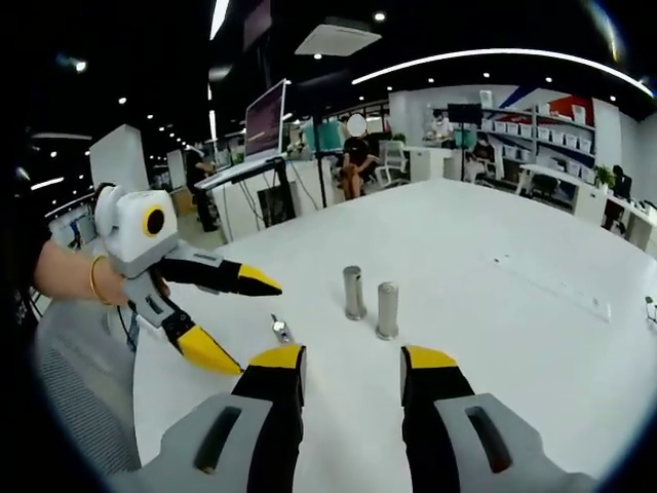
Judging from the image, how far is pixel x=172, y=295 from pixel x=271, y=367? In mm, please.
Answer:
approximately 378 millimeters
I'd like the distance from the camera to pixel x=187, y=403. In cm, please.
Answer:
approximately 14.1 centimeters
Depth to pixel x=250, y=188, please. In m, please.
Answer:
approximately 1.872 meters
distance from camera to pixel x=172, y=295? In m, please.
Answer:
approximately 0.315 meters
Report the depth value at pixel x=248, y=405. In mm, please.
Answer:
approximately 54 millimeters
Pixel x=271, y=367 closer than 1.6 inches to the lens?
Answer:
no
